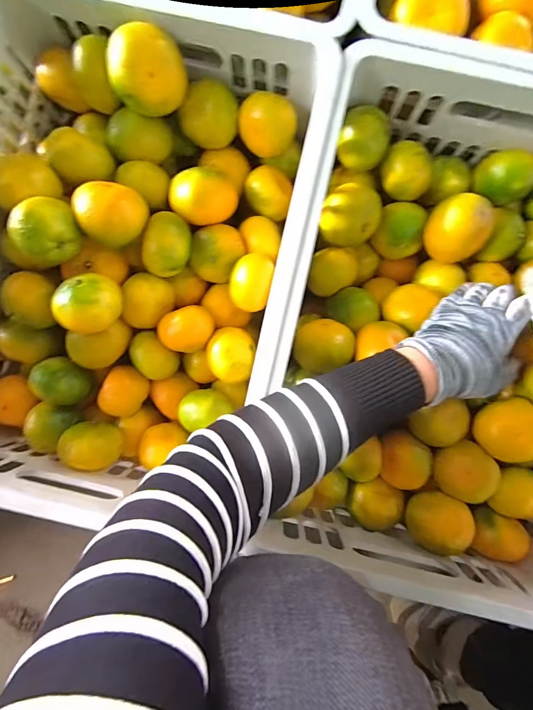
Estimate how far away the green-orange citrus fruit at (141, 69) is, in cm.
35.7
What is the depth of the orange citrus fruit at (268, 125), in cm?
40.4
